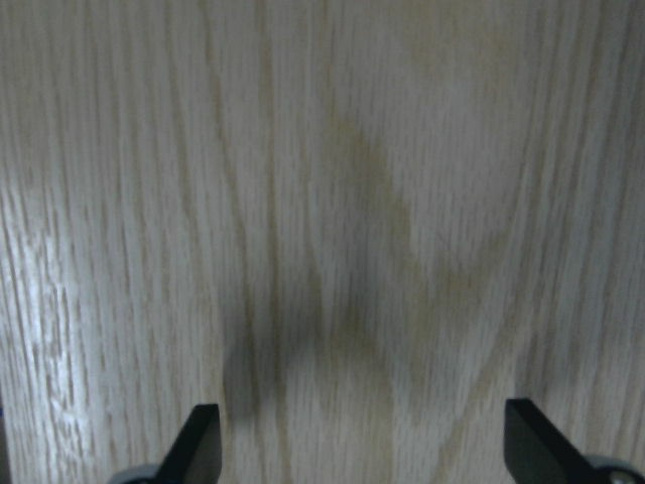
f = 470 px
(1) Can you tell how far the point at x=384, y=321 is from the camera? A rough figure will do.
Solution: 17 cm
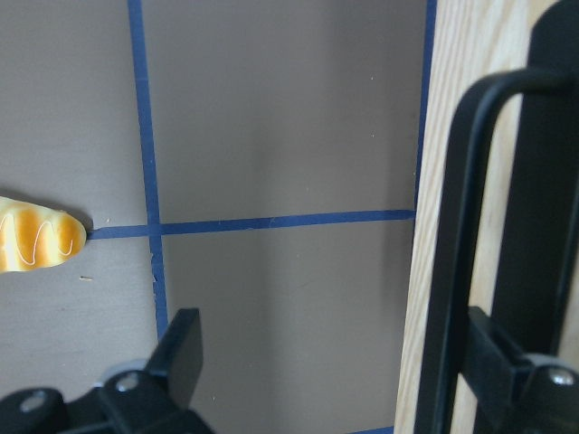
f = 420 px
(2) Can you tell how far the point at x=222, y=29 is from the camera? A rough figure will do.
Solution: 33 cm
